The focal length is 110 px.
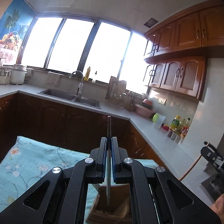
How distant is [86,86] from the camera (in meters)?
1.577

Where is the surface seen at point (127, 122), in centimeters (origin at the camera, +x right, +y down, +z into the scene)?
(18.4, 12.3, 123.4)

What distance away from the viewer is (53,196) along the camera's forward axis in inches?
1.49

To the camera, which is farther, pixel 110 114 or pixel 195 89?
pixel 110 114

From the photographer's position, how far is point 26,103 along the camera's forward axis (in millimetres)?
948

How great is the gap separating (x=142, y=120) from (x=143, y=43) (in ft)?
4.896

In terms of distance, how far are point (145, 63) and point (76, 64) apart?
1204 mm

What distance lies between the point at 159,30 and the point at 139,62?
0.743m

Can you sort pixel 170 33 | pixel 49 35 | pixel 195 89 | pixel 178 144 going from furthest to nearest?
pixel 49 35 → pixel 170 33 → pixel 178 144 → pixel 195 89

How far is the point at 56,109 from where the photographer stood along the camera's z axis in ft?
3.454

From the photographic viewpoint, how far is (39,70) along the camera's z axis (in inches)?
52.64

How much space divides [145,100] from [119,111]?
19.90 inches

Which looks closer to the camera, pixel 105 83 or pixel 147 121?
pixel 147 121

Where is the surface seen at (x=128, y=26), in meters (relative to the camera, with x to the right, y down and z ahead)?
(0.319, -1.588, 1.480)

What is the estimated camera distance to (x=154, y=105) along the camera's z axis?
1.714 m

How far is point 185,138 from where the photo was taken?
753 mm

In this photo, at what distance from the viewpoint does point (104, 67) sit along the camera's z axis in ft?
5.597
